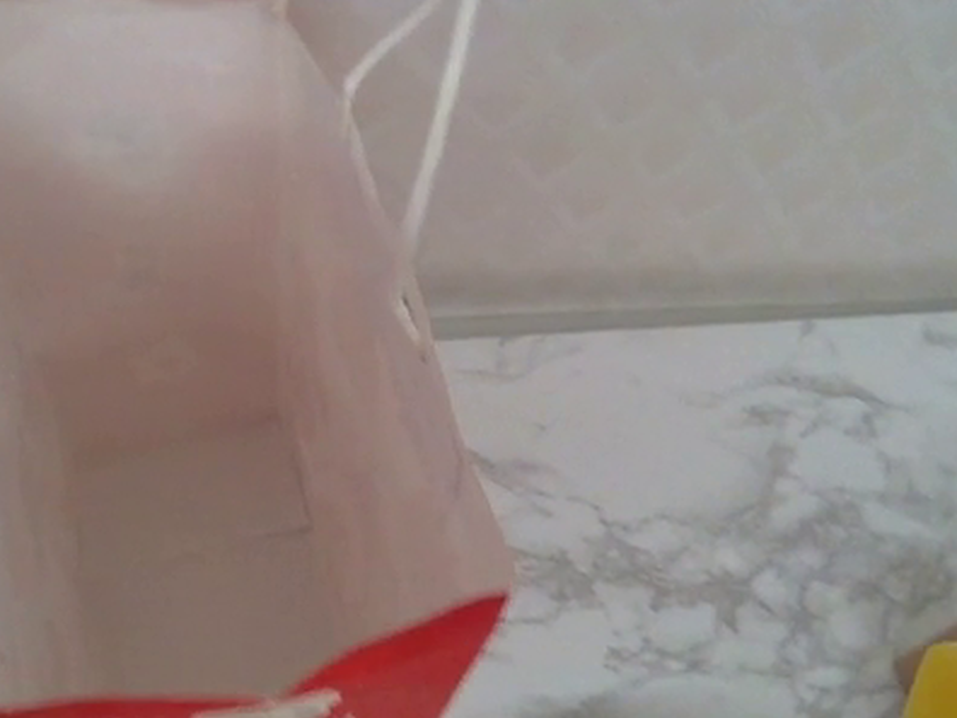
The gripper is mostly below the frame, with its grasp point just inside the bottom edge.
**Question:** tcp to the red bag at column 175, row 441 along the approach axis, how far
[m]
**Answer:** about 0.349 m

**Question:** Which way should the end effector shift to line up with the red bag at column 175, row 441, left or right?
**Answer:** left

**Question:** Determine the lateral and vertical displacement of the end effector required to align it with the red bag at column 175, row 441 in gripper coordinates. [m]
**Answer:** 0.139 m to the left; 0.196 m down

